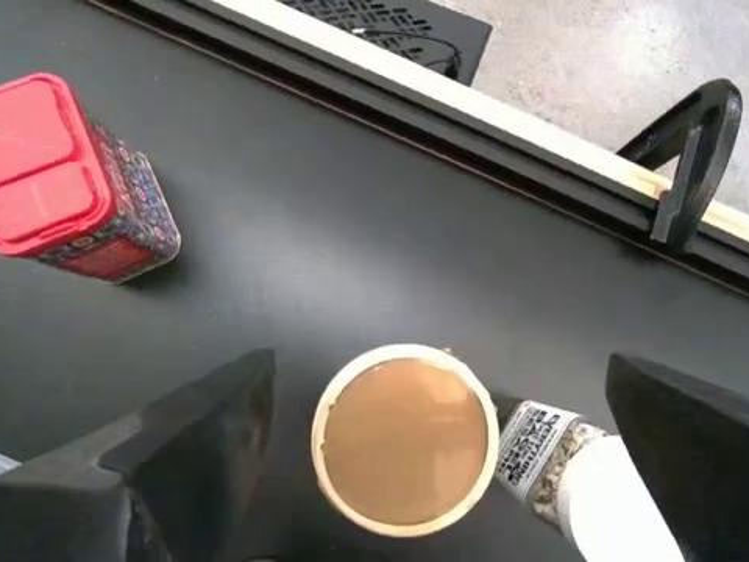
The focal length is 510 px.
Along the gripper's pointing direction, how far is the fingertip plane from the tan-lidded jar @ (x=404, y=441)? approximately 33mm
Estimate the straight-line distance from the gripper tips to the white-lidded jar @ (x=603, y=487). approximately 88mm
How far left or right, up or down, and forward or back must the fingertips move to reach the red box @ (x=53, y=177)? left 141mm, up 27mm and forward 95mm
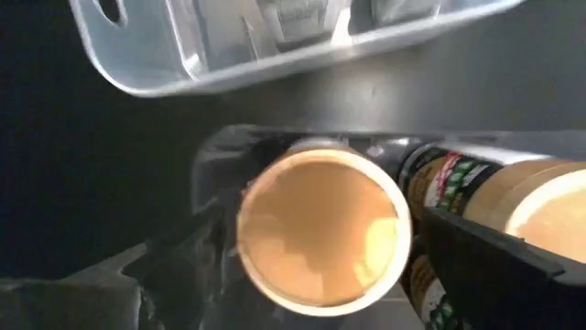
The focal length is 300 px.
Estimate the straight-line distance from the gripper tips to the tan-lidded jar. approximately 14mm
